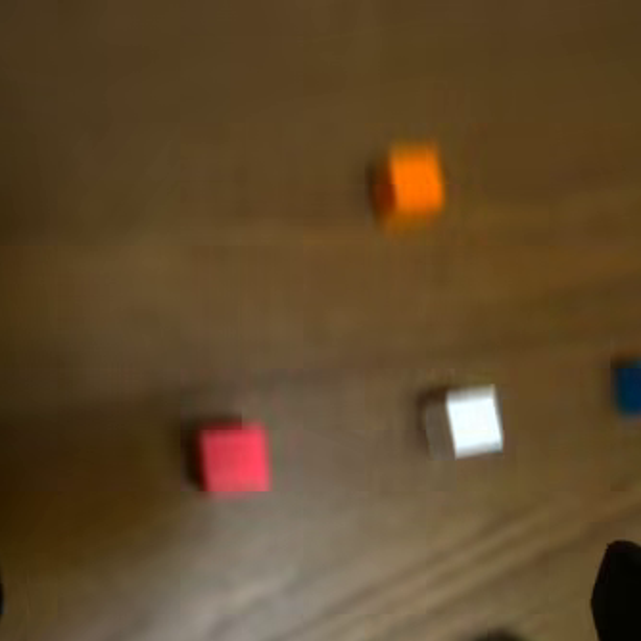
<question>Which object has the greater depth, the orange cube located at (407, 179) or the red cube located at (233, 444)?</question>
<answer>I think the orange cube.</answer>
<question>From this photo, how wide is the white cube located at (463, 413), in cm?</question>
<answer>Approximately 3.3cm.</answer>
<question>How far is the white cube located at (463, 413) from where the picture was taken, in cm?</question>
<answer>The depth is 29.1cm.</answer>
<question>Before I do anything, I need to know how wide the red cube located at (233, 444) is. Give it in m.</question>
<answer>I'd say 0.028m.</answer>
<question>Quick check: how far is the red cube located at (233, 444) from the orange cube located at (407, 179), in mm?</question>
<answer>Best guess: 156mm.</answer>
